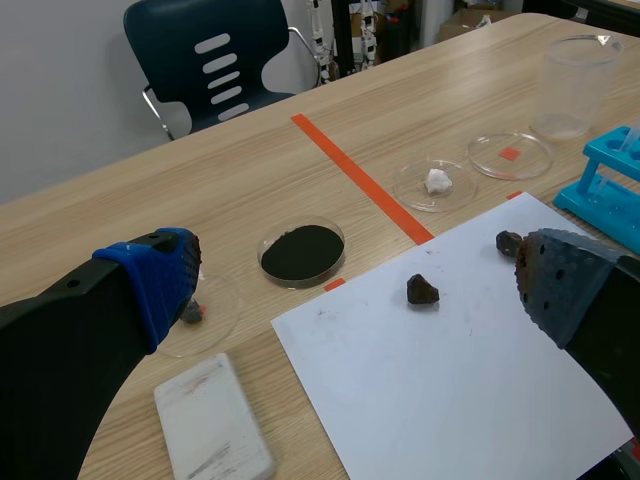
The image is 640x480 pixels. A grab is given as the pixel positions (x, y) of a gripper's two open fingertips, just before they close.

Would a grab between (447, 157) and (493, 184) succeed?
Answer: No

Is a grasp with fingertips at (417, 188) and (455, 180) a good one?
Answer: Yes

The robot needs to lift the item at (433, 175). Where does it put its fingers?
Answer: [[415, 183], [460, 185]]

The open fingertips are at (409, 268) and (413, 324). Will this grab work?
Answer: Yes

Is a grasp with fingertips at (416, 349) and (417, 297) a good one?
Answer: No

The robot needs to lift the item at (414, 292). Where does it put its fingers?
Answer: [[419, 268], [419, 324]]

